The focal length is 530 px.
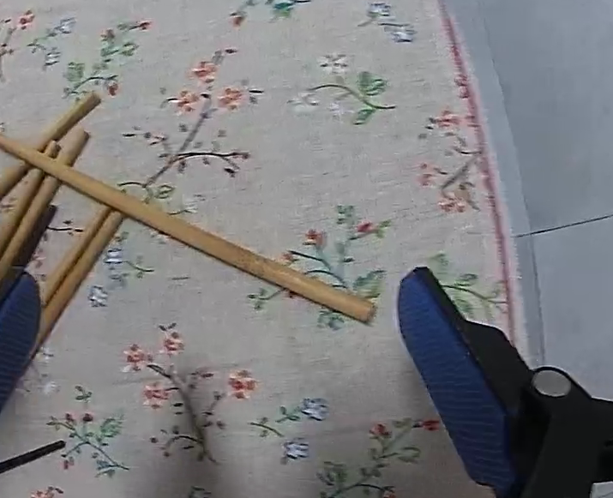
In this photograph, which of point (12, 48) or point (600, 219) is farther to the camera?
point (600, 219)

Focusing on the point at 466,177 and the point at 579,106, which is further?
the point at 579,106

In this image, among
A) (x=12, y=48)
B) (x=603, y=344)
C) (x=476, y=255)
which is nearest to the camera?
(x=476, y=255)

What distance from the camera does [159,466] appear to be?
20.2 centimetres

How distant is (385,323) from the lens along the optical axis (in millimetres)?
195

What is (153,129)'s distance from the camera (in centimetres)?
21.5

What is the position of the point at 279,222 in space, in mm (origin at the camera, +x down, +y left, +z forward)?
(-10, 11, 204)

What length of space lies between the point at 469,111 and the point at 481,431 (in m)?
0.14

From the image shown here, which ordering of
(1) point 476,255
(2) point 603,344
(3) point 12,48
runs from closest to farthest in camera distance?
(1) point 476,255 < (3) point 12,48 < (2) point 603,344

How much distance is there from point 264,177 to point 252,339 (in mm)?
64

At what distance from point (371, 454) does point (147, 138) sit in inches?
6.27

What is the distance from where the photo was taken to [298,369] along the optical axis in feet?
0.65

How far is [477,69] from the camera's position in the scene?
1.671 feet

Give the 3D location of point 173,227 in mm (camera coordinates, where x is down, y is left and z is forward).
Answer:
(-8, 53, 207)

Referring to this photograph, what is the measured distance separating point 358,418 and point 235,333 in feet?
0.19

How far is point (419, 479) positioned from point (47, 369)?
16.2 centimetres

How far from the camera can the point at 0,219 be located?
224 millimetres

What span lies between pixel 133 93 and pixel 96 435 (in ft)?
0.51

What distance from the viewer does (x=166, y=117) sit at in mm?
215

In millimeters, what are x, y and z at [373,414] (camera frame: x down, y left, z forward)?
(63, -26, 193)

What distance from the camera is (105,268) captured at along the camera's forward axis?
213 mm

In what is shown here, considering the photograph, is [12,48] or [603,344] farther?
[603,344]

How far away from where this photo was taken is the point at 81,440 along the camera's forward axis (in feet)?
0.68
